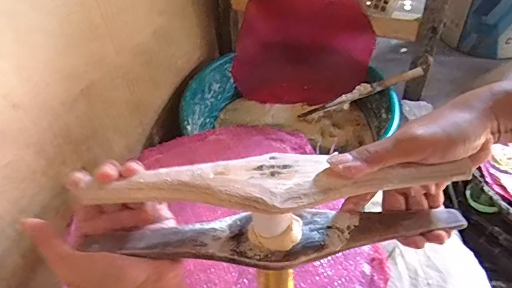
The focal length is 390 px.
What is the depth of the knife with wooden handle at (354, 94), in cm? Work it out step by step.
Edge pixels: (298, 116), (422, 68)
Actual size: about 28.5 cm
Size in the image = sqrt((422 - 298)^2 + (116 - 68)^2) = 133 px
Depth = focal length * actual size / size in the image = 390 * 28.5 / 133 = 83.6 cm
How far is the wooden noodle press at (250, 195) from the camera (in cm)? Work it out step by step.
Edge pixels: (85, 182), (460, 180)
Actual size: about 30.0 cm
Size in the image = sqrt((460 - 85)^2 + (182 - 180)^2) = 375 px
Depth = focal length * actual size / size in the image = 390 * 30.0 / 375 = 31.2 cm
